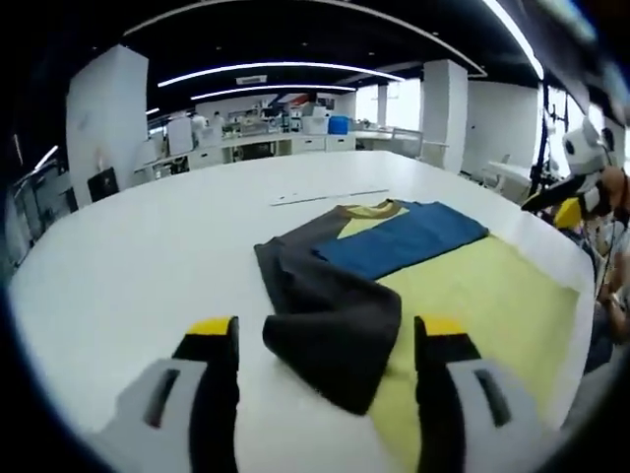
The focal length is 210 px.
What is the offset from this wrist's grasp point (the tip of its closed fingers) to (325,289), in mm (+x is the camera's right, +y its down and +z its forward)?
(3, 0, 63)

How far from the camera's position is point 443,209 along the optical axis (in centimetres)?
38.3

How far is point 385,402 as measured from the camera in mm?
111

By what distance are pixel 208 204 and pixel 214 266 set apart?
268 mm

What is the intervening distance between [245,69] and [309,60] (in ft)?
5.212

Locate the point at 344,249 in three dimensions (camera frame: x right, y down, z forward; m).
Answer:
(0.026, 0.021, 0.278)

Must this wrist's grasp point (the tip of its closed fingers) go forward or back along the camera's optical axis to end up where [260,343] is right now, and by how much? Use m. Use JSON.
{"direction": "forward", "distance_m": 0.036}

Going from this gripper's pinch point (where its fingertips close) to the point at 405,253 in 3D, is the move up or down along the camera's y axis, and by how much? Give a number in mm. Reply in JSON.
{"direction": "up", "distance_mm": 24}

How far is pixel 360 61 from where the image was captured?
371.2 centimetres

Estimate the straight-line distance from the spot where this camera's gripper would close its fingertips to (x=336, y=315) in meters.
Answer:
0.024

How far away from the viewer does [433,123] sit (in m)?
3.314

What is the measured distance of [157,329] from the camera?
0.495 ft

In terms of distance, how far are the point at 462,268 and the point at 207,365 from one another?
0.967ft

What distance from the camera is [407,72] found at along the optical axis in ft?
12.558

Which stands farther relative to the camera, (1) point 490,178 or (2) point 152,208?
(1) point 490,178

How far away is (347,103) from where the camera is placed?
18.935 feet

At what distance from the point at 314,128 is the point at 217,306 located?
2.430 m

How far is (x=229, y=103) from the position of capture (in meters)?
4.884

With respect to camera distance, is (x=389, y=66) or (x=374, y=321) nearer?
(x=374, y=321)

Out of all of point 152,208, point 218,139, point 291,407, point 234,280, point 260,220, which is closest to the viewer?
point 291,407

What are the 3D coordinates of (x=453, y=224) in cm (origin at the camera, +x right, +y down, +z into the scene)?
(23.7, -1.8, 33.2)

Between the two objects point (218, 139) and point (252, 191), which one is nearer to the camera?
point (252, 191)

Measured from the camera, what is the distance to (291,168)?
2.386 ft

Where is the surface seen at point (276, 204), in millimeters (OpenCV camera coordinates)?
(-104, -63, 434)

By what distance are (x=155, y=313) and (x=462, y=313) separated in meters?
0.344

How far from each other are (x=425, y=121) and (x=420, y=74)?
5.388ft

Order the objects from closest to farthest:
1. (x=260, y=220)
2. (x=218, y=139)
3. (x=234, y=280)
(x=234, y=280)
(x=260, y=220)
(x=218, y=139)
